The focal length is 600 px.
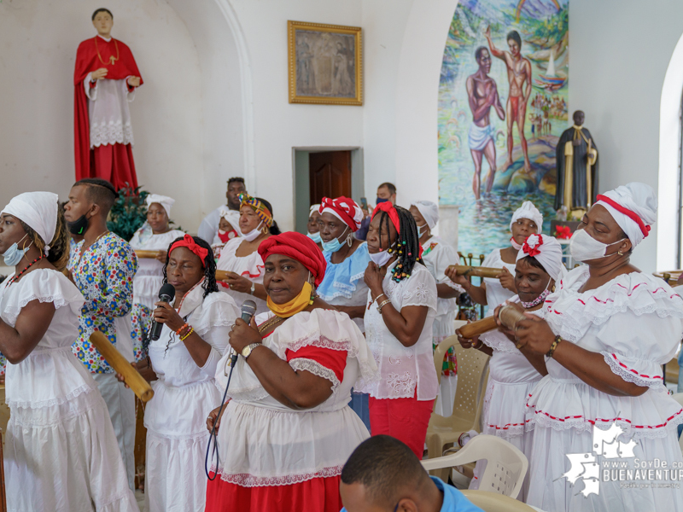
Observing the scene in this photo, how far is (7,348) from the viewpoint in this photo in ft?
8.19

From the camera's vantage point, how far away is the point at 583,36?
39.2 feet

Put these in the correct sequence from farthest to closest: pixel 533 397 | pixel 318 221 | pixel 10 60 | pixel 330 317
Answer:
pixel 10 60
pixel 318 221
pixel 533 397
pixel 330 317

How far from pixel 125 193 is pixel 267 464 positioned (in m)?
5.82

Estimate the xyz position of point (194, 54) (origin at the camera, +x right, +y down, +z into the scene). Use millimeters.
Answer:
(-2170, -2974, 8836)

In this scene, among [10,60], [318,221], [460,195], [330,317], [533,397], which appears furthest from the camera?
[460,195]

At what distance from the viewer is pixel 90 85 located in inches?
298

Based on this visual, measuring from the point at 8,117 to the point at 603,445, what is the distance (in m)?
7.78

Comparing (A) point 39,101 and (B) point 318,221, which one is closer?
(B) point 318,221

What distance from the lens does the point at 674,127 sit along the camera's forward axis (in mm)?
10753

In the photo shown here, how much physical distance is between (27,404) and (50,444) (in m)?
0.20

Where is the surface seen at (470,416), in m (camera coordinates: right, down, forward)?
(0.88, 1.10, 4.15)

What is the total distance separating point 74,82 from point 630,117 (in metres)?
9.41

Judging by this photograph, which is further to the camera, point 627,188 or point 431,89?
point 431,89

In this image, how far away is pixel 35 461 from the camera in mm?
2653

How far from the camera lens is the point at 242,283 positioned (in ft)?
13.8

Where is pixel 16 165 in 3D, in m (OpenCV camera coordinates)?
(-4.15, -1.15, 7.62)

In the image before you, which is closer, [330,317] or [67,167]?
[330,317]

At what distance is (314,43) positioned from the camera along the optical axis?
8127 mm

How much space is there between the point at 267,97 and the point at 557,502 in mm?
6581

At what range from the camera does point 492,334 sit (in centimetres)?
331

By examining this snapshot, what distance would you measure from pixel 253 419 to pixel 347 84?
689 cm

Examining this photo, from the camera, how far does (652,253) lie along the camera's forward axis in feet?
35.8
